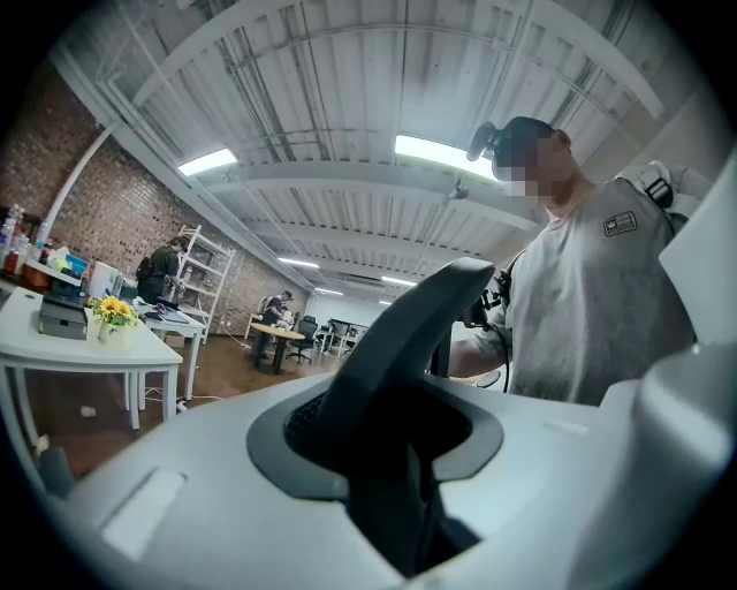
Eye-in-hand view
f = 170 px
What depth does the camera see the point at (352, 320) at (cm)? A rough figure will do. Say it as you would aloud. Five hundred fifteen centimetres
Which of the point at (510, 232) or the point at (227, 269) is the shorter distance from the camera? The point at (510, 232)
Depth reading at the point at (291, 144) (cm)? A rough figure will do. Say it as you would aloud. One hundred sixty-six centimetres
